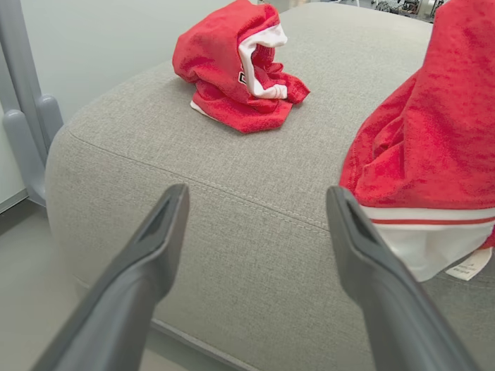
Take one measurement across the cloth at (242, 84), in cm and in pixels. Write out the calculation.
Physical size ≈ 14.1 cm
Endpoints: (214, 12), (261, 130)
Apparent size = √((261 − 214)² + (130 − 12)²) = 127 px
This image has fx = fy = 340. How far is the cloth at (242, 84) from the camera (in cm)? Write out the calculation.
Depth = focal length × physical size ÷ apparent size = 340 × 14.1 ÷ 127 = 37.7 cm
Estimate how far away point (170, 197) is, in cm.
10.3
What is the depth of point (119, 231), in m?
0.386
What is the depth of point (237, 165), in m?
0.347
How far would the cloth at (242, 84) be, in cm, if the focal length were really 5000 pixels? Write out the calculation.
Depth = focal length × physical size ÷ apparent size = 5000 × 14.1 ÷ 127 = 555.1 cm
